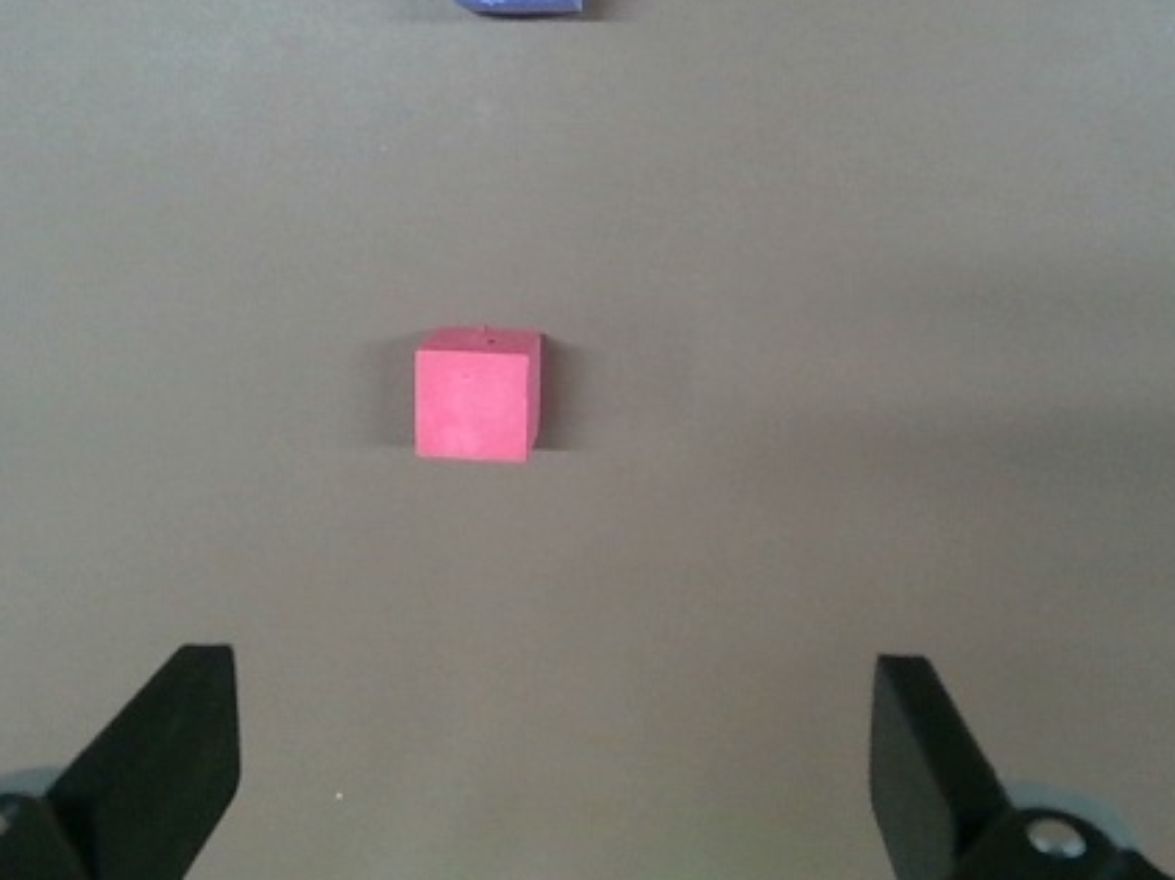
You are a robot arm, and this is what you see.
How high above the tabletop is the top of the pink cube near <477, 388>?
6.0 cm

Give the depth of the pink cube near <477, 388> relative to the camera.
56.8 cm

